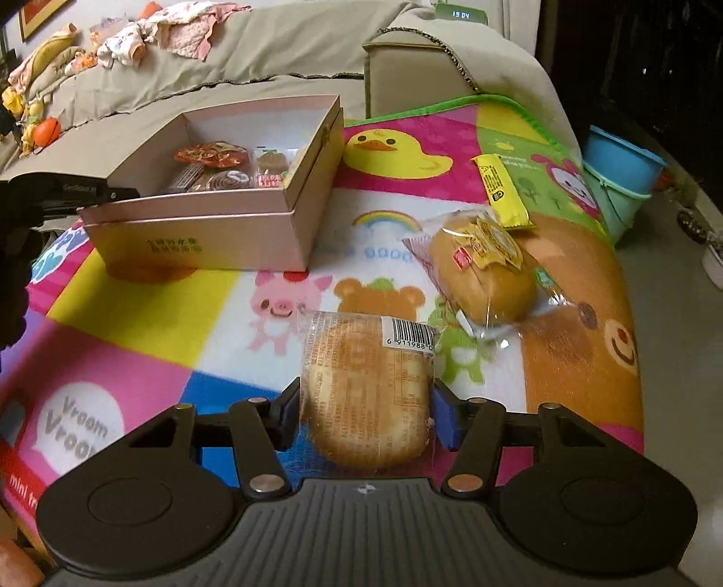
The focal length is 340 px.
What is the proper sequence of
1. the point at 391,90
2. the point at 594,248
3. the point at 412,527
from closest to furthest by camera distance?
the point at 412,527 < the point at 594,248 < the point at 391,90

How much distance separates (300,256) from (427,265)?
8.9cm

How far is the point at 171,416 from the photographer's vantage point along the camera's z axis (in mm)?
77

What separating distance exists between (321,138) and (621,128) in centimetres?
304.3

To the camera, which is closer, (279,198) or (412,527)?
(412,527)

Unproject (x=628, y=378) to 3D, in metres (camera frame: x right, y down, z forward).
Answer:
(0.183, 0.051, 0.179)

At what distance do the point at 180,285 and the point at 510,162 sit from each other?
0.368 m

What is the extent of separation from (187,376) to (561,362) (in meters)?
0.232

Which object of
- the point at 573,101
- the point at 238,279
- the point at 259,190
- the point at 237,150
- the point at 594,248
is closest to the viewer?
the point at 259,190

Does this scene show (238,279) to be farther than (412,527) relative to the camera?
Yes

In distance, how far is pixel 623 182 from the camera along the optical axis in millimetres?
814

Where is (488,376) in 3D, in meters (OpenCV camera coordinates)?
(0.071, 0.041, 0.183)

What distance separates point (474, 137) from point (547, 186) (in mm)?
132

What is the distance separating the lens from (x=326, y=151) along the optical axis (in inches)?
10.52

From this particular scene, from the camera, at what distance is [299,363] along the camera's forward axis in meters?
0.193

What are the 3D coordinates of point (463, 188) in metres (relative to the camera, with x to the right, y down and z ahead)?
(0.095, -0.114, 0.306)

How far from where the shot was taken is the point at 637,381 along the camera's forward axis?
180 millimetres

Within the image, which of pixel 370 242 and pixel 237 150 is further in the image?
pixel 237 150

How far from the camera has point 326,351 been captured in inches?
5.25

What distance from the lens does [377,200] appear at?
0.292m

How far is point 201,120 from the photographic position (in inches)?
12.84

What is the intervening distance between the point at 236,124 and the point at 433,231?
0.268 meters

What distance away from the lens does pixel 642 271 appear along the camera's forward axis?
1005mm
